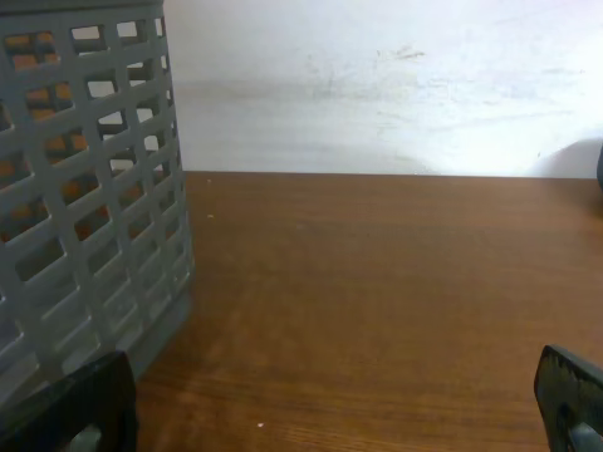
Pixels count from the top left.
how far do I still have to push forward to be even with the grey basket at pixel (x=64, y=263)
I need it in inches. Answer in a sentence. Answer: The forward distance from the fingertips along the gripper's pointing direction to the grey basket is 4.6 inches.
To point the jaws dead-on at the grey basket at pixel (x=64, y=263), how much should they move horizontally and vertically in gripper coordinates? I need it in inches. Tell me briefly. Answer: The gripper should go 5.8 inches left and 1.6 inches down.
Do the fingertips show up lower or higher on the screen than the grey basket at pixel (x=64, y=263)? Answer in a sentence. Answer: In the picture, the fingertips appear lower than the grey basket at pixel (x=64, y=263).
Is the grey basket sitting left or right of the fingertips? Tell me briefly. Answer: Measured against the claw, the grey basket lies left.
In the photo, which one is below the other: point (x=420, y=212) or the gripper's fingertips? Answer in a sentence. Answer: The gripper's fingertips appear below point (x=420, y=212) in the photo.
